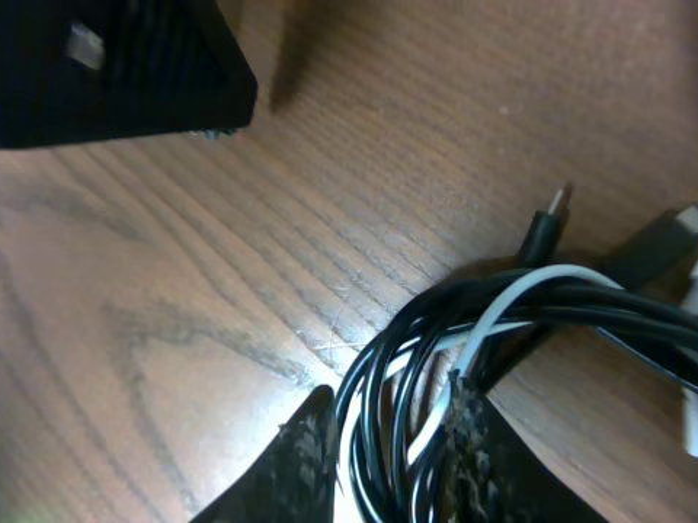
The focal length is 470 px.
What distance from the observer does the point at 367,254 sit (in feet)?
0.481

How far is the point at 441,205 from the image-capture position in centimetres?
13.9

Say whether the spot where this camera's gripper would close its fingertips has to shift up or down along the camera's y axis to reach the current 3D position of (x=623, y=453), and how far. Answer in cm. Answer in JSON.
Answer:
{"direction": "down", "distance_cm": 1.8}

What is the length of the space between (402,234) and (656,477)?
96mm

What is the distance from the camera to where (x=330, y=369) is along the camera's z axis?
0.151 metres

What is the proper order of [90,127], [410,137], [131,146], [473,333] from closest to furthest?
[90,127]
[473,333]
[410,137]
[131,146]

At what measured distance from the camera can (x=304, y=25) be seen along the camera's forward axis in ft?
0.505

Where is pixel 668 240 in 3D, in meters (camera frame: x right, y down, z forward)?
(0.084, -0.006, 0.117)

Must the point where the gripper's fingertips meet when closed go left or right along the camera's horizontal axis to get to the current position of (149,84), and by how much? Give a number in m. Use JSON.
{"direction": "left", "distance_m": 0.048}

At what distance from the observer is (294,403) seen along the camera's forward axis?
0.155 metres

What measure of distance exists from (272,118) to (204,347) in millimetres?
82

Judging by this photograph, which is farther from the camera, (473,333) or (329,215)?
(329,215)

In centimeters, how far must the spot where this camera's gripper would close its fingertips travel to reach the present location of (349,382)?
4.5

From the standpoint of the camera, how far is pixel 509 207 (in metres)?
0.132

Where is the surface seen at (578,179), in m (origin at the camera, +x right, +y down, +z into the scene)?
(0.063, -0.023, 0.126)

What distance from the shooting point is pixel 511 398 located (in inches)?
5.20

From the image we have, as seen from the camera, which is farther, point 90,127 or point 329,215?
point 329,215

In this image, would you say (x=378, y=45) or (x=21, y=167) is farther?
(x=21, y=167)

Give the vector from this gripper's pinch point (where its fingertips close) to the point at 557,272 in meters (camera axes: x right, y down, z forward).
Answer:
(0.047, -0.032, 0.022)

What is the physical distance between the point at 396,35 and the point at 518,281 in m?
0.084

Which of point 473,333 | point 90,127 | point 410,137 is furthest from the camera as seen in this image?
point 410,137

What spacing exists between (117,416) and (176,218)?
0.255ft

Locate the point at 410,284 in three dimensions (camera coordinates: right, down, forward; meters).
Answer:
(0.019, 0.007, 0.142)

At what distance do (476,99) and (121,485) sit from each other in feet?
0.605

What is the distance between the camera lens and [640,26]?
0.120m

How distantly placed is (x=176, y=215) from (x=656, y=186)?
0.151 meters

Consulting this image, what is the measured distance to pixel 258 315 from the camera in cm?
16.0
